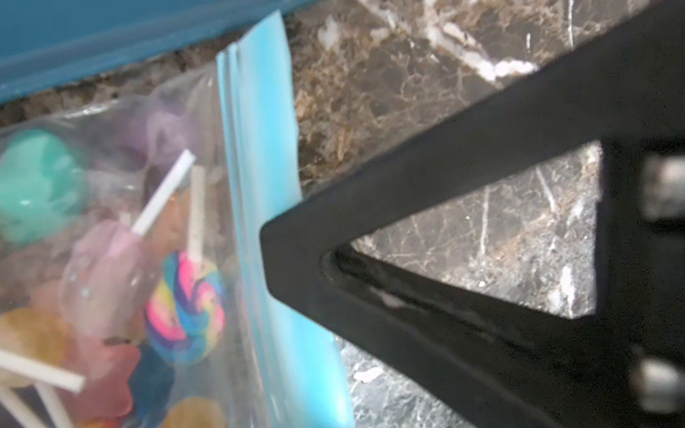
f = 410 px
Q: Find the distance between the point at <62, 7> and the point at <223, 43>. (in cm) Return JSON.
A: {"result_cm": 3.8}
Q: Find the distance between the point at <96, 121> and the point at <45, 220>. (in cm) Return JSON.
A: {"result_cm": 2.6}
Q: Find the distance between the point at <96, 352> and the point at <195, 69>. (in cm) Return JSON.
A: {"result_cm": 7.1}
